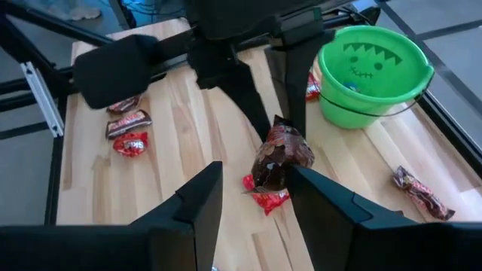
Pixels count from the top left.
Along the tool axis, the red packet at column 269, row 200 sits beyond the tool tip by 9.7 inches.
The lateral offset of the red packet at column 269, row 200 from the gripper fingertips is 1.5 inches to the right.
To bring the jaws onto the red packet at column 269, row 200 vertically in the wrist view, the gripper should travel 7.5 inches down.
